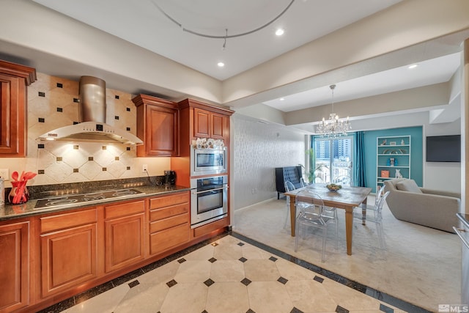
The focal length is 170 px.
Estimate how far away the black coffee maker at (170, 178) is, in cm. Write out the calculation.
Edge pixels: (170, 170), (170, 185)
Physical size ≈ 26.3 cm
Size in the image = 185 − 170 = 15 px
Depth = focal length × physical size ÷ size in the image = 170 × 26.3 ÷ 15 = 298.1 cm
